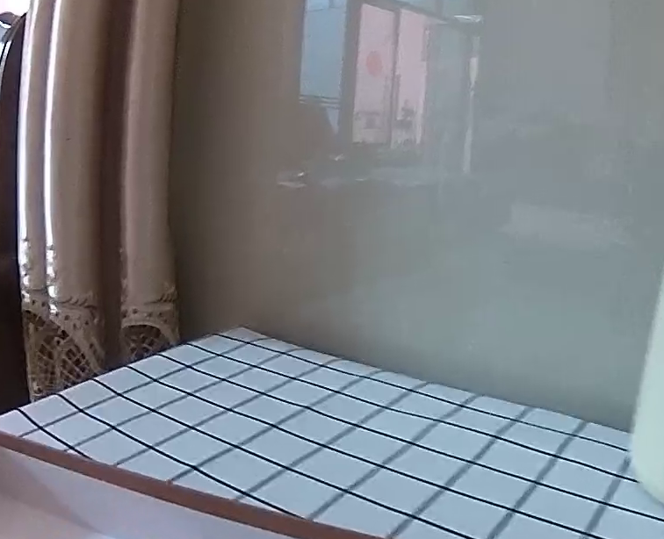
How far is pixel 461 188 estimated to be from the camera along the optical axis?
549 mm

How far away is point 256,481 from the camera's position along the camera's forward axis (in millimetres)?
396

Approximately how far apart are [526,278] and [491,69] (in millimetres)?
179

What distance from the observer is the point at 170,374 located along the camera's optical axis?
0.568 metres

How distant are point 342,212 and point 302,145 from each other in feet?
0.271

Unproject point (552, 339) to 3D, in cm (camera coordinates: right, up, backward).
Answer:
(18.0, -5.5, -51.4)

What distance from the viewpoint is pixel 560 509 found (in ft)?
1.182

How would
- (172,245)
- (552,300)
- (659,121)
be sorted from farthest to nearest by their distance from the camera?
(172,245), (552,300), (659,121)

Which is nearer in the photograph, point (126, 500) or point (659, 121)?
point (126, 500)

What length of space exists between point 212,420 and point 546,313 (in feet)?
0.916

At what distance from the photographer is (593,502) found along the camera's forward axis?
36.5cm

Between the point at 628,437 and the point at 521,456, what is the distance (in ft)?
0.324

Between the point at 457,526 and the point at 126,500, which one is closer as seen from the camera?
the point at 126,500

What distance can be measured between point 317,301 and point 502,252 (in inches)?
8.05

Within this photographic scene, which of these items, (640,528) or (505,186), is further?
(505,186)

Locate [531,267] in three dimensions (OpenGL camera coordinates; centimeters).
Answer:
(16.1, 0.4, -51.8)

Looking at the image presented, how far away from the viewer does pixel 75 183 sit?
66.3 cm

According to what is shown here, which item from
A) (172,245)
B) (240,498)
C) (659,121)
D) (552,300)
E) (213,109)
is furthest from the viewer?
(172,245)

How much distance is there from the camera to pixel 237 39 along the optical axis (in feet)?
2.253

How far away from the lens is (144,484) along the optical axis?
30.9cm

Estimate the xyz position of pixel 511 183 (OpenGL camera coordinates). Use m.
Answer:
(0.144, 0.074, -0.522)

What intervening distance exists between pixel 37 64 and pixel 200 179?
240mm

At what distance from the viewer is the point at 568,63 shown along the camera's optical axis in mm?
480
